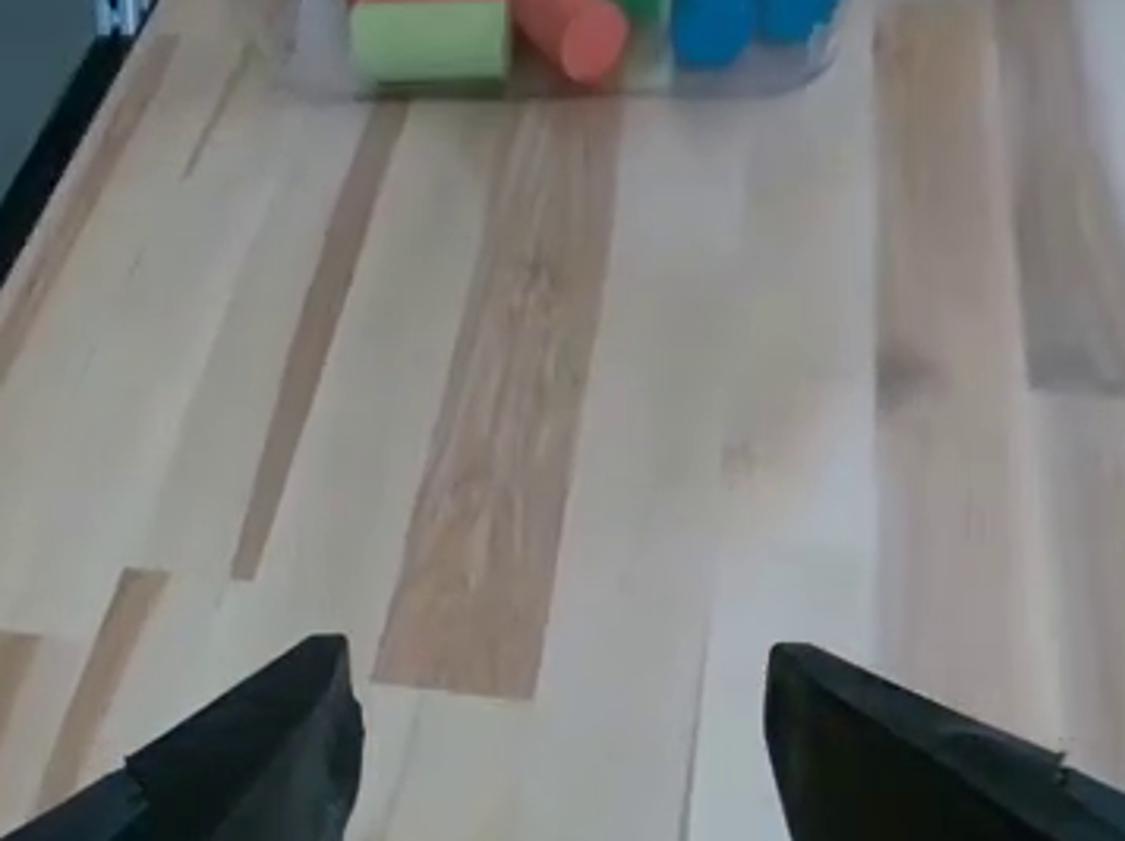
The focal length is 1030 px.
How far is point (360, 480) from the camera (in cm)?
32.1
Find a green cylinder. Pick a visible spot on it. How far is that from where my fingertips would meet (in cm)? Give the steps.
Where the fingertips would meet: pixel (576, 684), depth ≈ 10.9 cm
Green cylinder: pixel (423, 42), depth ≈ 39.2 cm
Ahead = object depth − fingertip depth = 39.2 − 10.9 = 28.3 cm
Right of the fingertips ≈ -3.1 cm
Down from the fingertips ≈ -19.9 cm
Straight-line distance = √(ahead² + right² + down²) = √(28.3² + (-3.1)² + (-19.9)²) = 34.7 cm
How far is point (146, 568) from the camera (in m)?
0.32
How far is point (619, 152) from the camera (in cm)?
37.9
